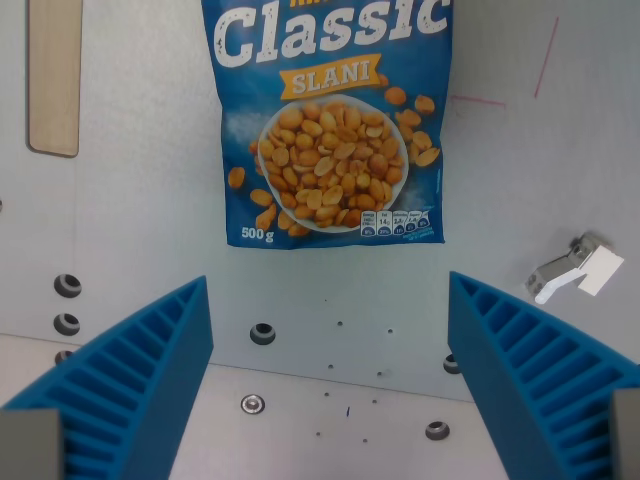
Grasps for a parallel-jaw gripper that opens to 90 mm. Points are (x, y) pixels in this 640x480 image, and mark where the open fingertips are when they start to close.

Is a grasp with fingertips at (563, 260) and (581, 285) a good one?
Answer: No

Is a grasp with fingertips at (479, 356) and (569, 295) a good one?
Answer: No

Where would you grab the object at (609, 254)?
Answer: [[550, 247], [593, 298]]

